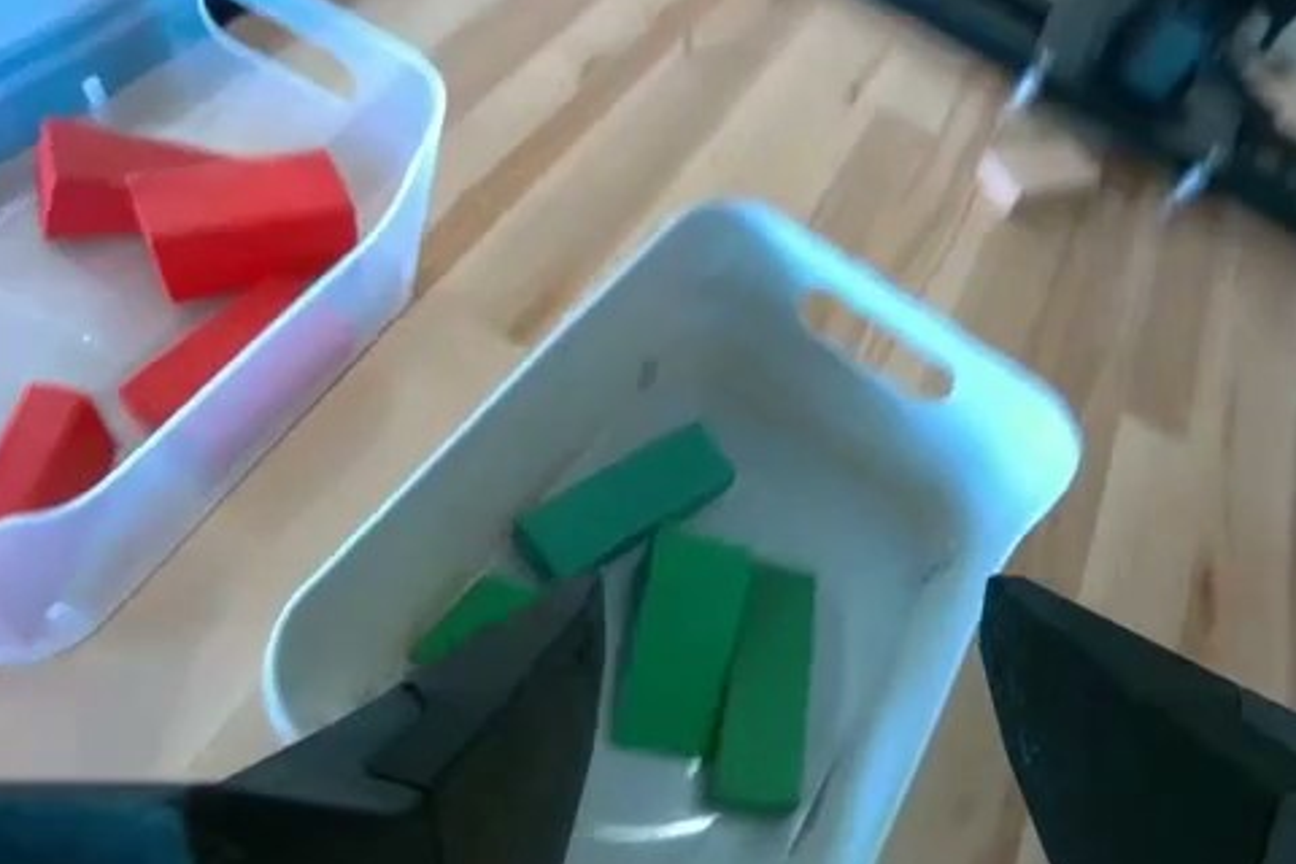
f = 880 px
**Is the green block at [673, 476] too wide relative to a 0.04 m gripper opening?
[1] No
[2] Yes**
[1] No

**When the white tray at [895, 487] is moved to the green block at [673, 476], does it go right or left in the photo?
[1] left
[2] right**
[1] left

